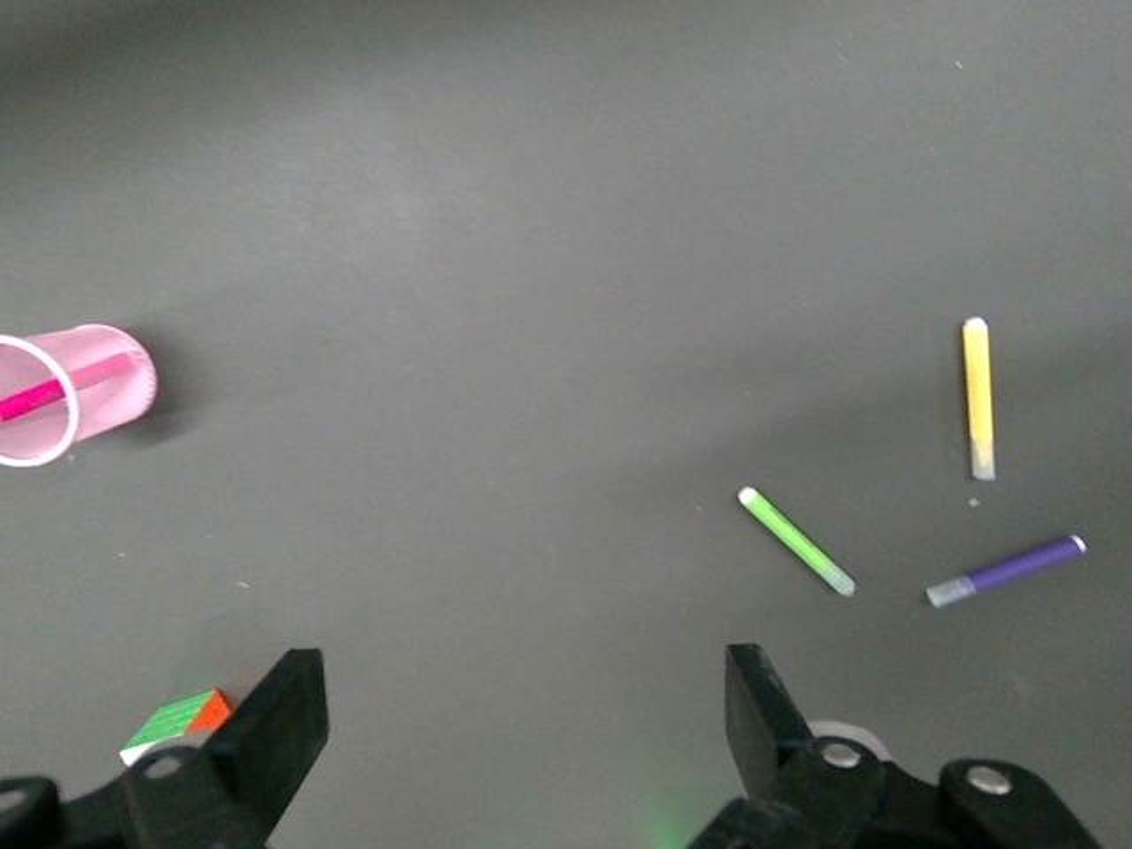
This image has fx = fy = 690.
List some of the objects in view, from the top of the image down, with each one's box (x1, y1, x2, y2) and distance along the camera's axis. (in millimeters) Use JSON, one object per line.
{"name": "yellow marker", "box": [962, 317, 996, 481], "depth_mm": 525}
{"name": "pink cup", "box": [0, 325, 157, 467], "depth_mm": 546}
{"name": "pink marker", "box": [0, 354, 133, 423], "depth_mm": 473}
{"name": "green marker", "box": [738, 486, 856, 596], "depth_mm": 558}
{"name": "purple marker", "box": [927, 536, 1086, 608], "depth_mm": 571}
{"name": "rubik's cube", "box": [120, 690, 232, 766], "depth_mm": 589}

